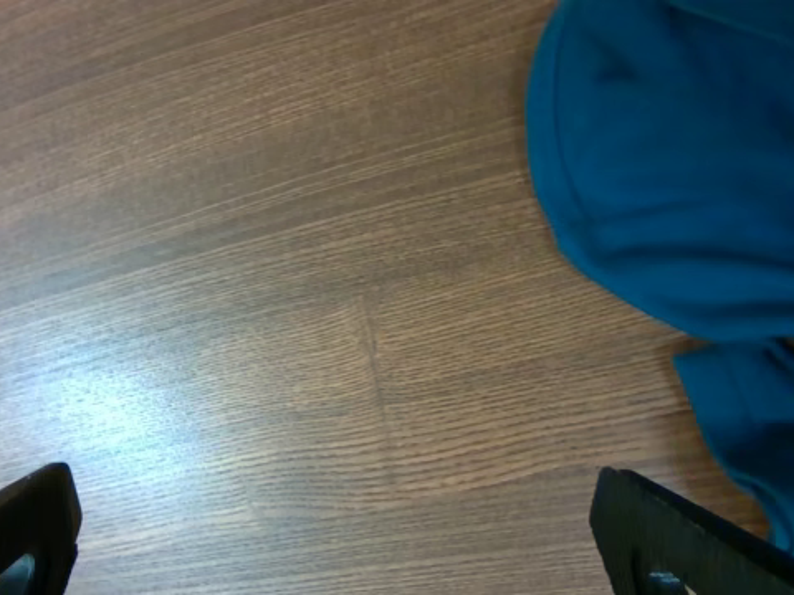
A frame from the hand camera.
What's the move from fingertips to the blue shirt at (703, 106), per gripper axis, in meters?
0.152 right, then 0.050 up, then 0.171 forward
